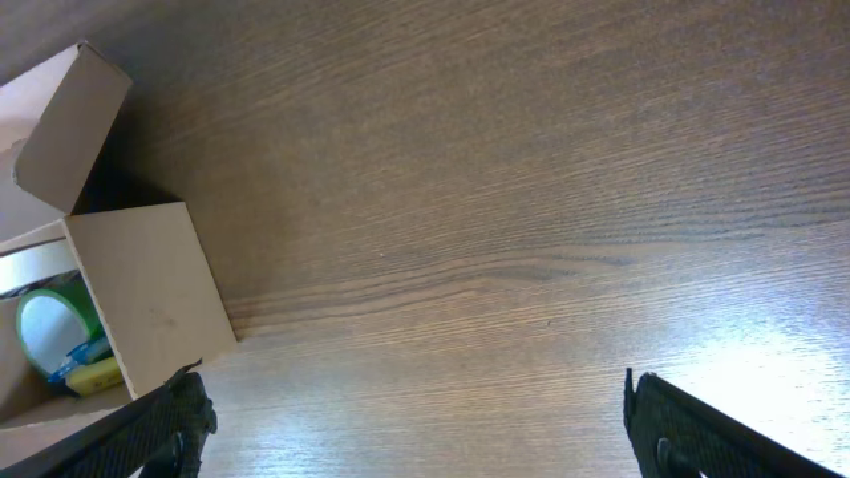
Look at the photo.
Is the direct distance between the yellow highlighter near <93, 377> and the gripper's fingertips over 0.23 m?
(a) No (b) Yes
b
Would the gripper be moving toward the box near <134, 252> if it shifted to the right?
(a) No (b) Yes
a
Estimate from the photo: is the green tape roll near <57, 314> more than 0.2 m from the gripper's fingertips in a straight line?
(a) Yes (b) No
a
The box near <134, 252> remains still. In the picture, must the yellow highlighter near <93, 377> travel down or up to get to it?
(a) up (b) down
a
